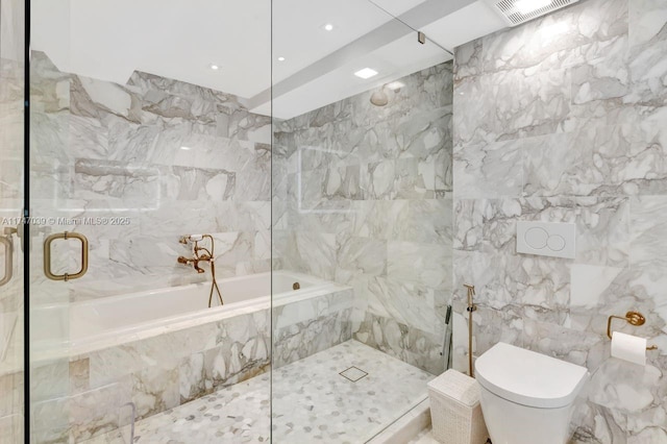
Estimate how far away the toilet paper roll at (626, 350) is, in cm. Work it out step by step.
Edges: (610, 343), (646, 352)
Actual size ≈ 16.6 cm
Apparent size = √((646 - 610)² + (352 - 343)²) = 37 px
Focal length ≈ 320 px
Depth = focal length × actual size / apparent size = 320 × 16.6 / 37 = 143.6 cm
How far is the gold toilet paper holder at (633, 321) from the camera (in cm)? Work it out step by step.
Edges: (606, 333), (657, 347)
Actual size ≈ 24.9 cm
Apparent size = √((657 - 606)² + (347 - 333)²) = 53 px
Depth = focal length × actual size / apparent size = 320 × 24.9 / 53 = 150.3 cm
